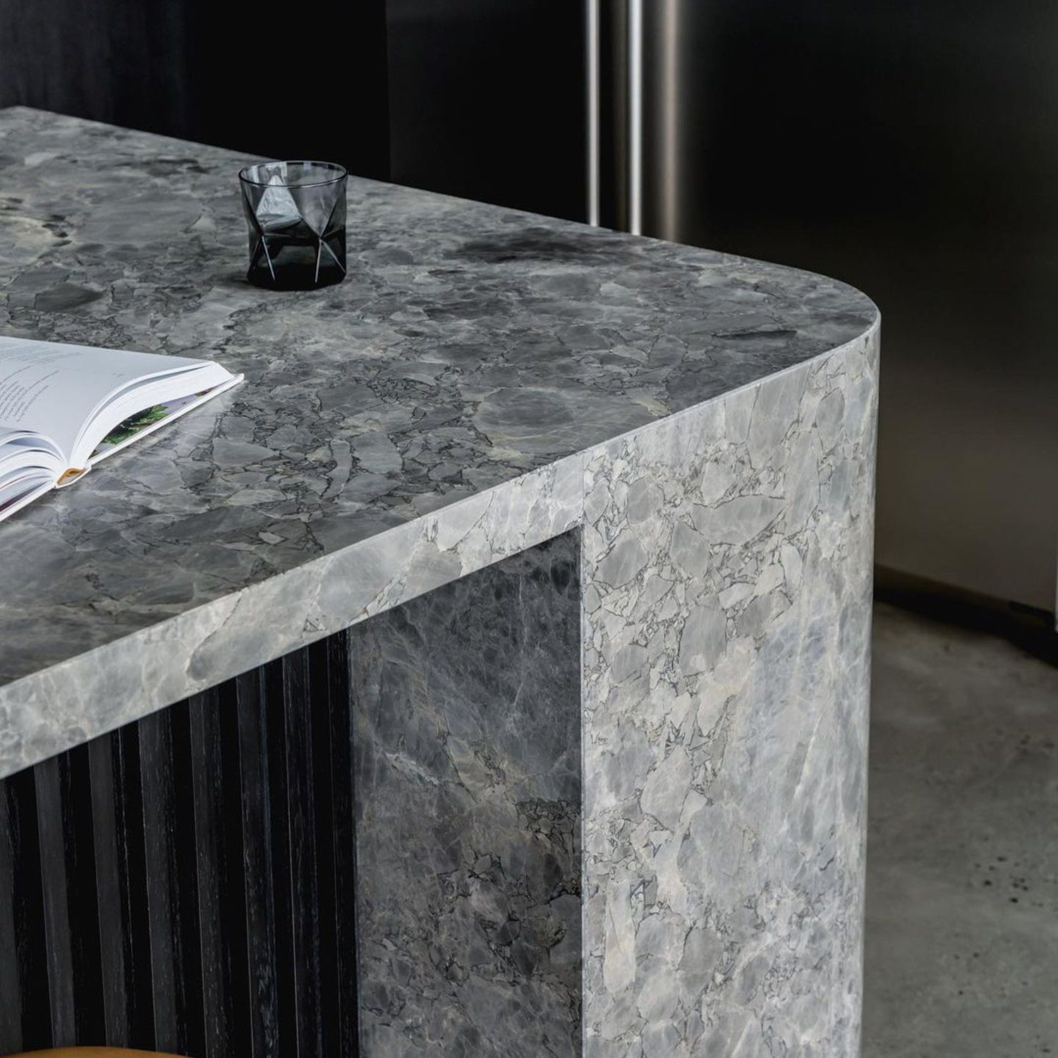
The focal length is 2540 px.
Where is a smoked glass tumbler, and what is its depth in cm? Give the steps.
Location: (294, 223)
Opposite edges: (290, 162), (300, 289)
Size in the image = sqrt((300 - 290)^2 + (289 - 162)^2) = 127 px
True size: about 9.7 cm
Distance from the camera = focal length * true size / size in the image = 2540 * 9.7 / 127 = 194.0 cm
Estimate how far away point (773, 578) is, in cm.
183.1
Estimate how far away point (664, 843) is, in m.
1.79
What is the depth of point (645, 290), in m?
1.95
